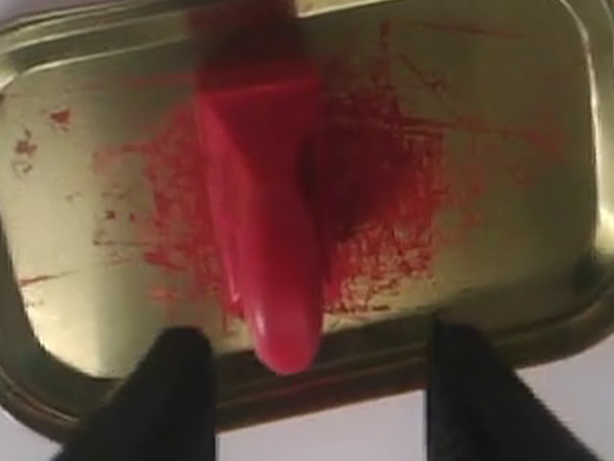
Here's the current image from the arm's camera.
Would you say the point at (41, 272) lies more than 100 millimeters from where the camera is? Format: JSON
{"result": true}
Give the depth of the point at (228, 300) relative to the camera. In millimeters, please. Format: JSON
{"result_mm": 197}
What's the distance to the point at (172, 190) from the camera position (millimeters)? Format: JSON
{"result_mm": 188}
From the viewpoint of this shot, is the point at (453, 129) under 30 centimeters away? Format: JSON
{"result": true}
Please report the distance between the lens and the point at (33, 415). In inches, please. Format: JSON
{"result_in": 7.7}
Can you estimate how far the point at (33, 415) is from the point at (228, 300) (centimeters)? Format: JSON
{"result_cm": 4.3}
